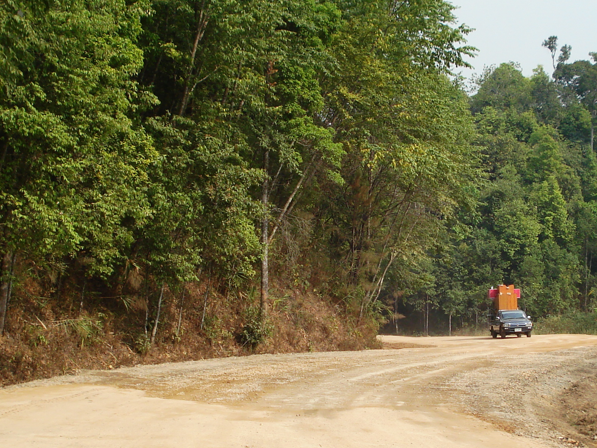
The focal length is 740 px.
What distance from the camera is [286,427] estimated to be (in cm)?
965

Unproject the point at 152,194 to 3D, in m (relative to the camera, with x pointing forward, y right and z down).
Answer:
(17.42, -3.26, -0.64)

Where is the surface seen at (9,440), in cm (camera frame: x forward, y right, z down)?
(835, -310, 234)

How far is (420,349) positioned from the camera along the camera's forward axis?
26123mm

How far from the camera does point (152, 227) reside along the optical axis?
17.7 meters

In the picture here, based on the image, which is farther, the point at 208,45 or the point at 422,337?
the point at 422,337

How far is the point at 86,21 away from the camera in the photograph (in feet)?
44.1

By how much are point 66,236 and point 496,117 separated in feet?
231

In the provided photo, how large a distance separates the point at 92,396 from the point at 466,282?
54673mm

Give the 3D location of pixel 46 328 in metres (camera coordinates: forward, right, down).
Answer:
(16.24, -5.23, 2.21)

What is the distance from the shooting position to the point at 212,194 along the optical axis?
19264mm

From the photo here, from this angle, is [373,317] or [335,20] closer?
[335,20]

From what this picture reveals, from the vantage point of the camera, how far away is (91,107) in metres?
14.3

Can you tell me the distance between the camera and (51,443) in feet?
26.9

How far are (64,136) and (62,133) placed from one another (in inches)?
2.5

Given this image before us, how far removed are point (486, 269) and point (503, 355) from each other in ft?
141

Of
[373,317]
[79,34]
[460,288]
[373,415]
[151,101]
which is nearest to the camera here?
[373,415]

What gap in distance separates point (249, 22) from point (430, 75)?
10.9 m

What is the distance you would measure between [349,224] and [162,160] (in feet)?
46.9

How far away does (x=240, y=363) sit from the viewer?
1768 centimetres

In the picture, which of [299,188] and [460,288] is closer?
[299,188]

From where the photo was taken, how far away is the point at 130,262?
59.9 ft

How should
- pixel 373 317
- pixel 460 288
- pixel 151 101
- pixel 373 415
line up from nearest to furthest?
1. pixel 373 415
2. pixel 151 101
3. pixel 373 317
4. pixel 460 288
